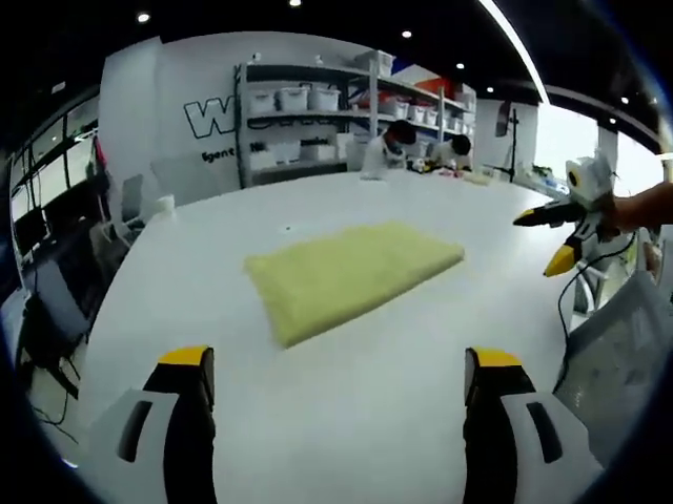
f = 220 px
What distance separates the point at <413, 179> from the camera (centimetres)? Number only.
110.7
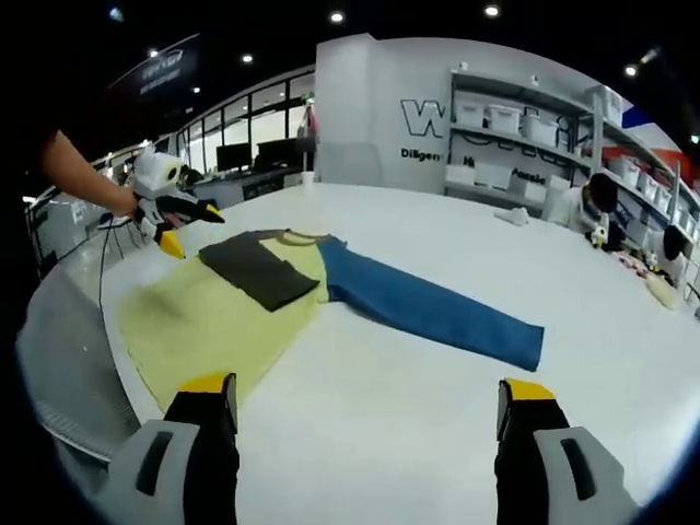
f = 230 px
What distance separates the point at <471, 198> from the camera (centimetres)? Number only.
224.0
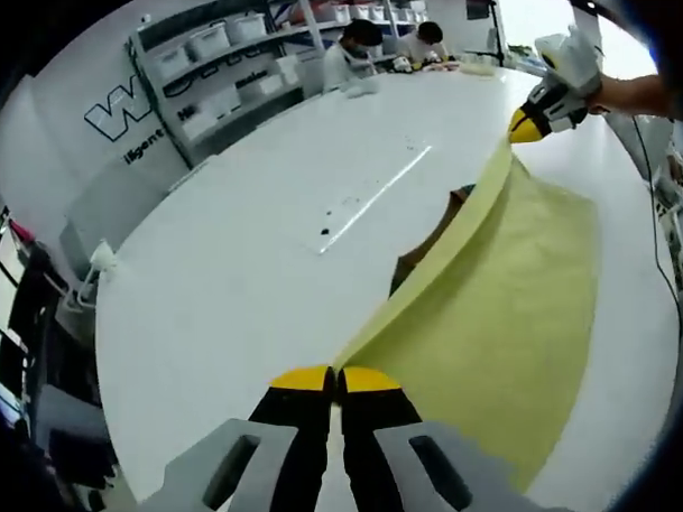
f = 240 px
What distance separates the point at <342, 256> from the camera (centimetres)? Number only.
25.6
